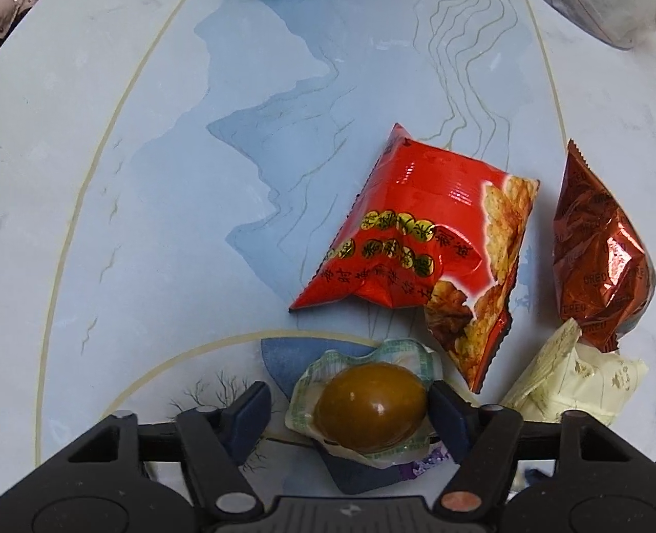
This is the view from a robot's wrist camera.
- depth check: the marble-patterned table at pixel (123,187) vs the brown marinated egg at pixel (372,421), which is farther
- Of the marble-patterned table at pixel (123,187) and the brown marinated egg at pixel (372,421), the camera is farther from the marble-patterned table.
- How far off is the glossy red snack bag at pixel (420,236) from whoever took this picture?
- The glossy red snack bag at pixel (420,236) lies at roughly 5.0 inches from the camera.
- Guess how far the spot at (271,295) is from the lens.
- In this image, the depth of the spot at (271,295) is roughly 6.9 inches.
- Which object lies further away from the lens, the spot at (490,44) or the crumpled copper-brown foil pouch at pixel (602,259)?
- Of the two, the spot at (490,44) and the crumpled copper-brown foil pouch at pixel (602,259), the farther is the spot at (490,44).
